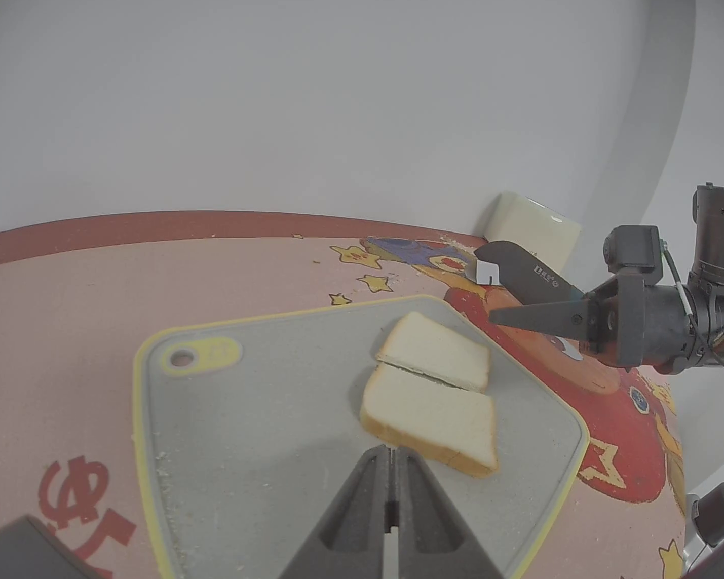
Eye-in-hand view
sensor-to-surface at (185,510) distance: 3 inches
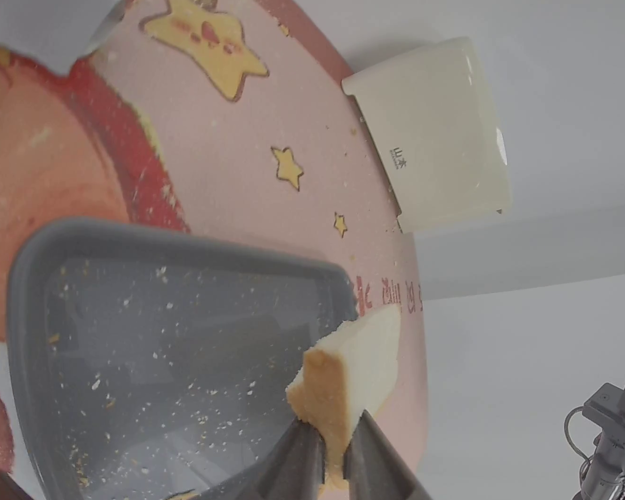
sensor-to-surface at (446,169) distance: 11 inches
